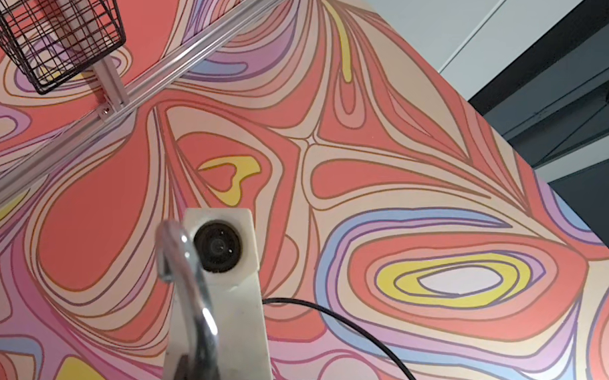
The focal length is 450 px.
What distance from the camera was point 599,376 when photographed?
0.819 meters

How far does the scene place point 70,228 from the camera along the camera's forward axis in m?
0.715

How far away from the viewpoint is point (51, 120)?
26.87 inches

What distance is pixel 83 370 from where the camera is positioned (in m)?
0.671

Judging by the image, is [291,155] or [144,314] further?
[291,155]

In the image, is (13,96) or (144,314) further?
(144,314)

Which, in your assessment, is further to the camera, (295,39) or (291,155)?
(295,39)

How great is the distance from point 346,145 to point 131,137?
1.266 ft

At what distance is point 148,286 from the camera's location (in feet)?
2.355

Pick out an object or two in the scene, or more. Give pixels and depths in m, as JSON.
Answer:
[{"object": "open silver shackle", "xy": [188, 286], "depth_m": 0.085}]

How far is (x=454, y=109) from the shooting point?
2.881 ft

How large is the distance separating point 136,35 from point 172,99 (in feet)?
0.483

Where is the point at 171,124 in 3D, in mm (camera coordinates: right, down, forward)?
(-246, -113, 793)

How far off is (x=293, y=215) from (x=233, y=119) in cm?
19.5

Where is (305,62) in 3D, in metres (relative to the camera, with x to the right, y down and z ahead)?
(-0.006, -0.225, 0.865)

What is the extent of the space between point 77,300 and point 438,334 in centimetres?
58.2

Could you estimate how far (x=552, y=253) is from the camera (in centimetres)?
84.6

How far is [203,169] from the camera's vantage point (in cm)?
78.3
